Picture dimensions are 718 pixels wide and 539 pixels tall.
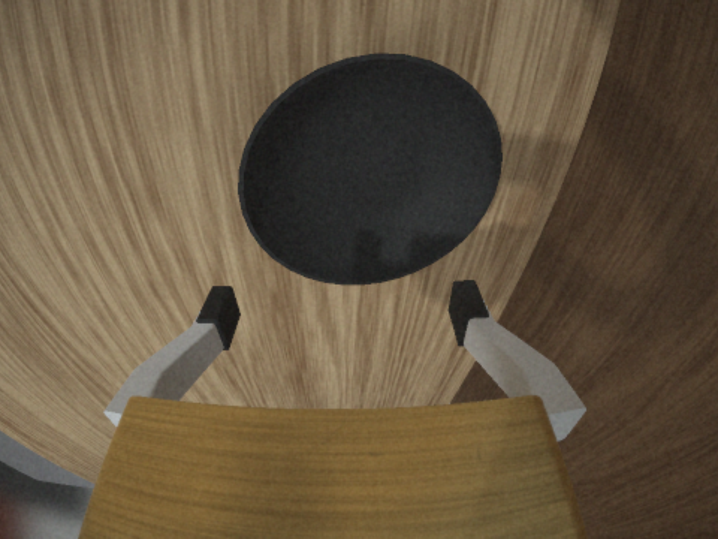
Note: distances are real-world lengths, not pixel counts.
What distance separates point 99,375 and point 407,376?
39.7 cm

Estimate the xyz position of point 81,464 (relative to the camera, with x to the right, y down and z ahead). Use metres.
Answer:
(-0.665, 0.465, 0.593)

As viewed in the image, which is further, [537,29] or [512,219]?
[512,219]

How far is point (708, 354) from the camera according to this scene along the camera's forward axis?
35.1 centimetres

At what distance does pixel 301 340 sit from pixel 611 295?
0.578m

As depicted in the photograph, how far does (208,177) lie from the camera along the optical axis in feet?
0.702

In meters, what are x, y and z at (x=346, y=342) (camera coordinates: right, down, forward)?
(-0.014, 0.077, 0.376)

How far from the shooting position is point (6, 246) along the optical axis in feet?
0.655

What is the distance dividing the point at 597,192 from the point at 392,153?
566mm

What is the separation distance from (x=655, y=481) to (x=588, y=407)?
23.5 cm

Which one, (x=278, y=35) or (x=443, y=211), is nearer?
(x=278, y=35)

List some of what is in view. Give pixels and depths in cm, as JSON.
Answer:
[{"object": "bowl", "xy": [370, 169], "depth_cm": 23.1}]

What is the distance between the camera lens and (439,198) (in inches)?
9.74

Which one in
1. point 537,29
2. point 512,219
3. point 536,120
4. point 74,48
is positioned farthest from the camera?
point 512,219

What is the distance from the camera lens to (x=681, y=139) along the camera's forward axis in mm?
367

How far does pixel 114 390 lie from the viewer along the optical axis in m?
0.372

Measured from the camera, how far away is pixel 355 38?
0.171 meters

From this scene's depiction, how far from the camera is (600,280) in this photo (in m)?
0.597
